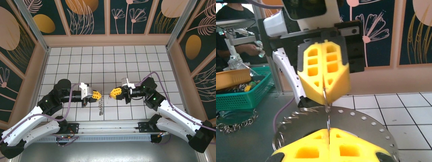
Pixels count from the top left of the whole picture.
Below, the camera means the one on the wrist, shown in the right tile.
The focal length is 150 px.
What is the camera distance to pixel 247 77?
29.78 inches

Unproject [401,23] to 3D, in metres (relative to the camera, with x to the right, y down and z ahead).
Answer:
(0.328, -0.247, 0.621)

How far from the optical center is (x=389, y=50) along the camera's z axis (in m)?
0.674

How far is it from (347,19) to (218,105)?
0.710 m

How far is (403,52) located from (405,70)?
0.093 m

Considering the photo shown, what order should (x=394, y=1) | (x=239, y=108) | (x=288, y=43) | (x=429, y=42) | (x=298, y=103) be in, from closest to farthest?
(x=288, y=43), (x=298, y=103), (x=394, y=1), (x=429, y=42), (x=239, y=108)

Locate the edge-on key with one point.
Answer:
(329, 123)

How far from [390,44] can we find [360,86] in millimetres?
243

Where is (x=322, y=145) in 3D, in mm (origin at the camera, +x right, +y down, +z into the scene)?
(-1, 30, 69)

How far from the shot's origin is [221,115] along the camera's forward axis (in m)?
0.677

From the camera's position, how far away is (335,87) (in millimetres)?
135

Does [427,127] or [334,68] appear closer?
[334,68]

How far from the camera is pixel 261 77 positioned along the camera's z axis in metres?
0.811

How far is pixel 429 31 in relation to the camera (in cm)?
62.1

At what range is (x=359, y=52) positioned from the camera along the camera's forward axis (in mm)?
194

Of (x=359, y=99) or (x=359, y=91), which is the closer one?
(x=359, y=99)

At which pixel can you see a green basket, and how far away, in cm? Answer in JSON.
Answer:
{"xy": [233, 96], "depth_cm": 64.7}

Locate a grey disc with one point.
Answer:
(371, 120)

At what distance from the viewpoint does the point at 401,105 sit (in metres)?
0.597

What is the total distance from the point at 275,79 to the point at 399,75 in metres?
0.631
